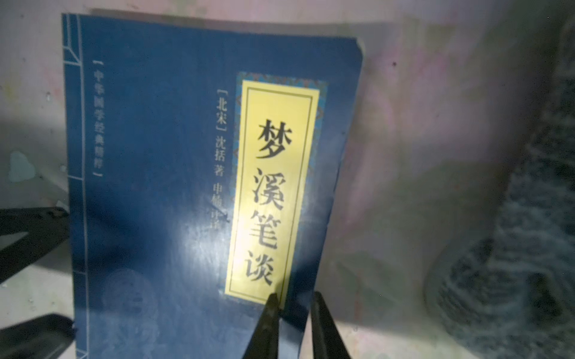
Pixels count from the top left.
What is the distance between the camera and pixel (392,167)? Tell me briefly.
From the viewpoint of this photo, pixel (392,167) is 0.086 m away.
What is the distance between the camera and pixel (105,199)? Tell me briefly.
From the viewpoint of this photo, pixel (105,199) is 0.099 m away.
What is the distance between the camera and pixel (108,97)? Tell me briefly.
From the viewpoint of this photo, pixel (108,97) is 0.089 m away.
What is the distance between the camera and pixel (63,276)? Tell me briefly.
From the viewpoint of this photo, pixel (63,276) is 0.128 m away.
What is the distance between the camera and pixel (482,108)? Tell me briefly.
From the viewpoint of this photo, pixel (482,108) is 0.077 m away.
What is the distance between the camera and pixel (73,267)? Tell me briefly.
From the viewpoint of this photo, pixel (73,267) is 0.108 m away.
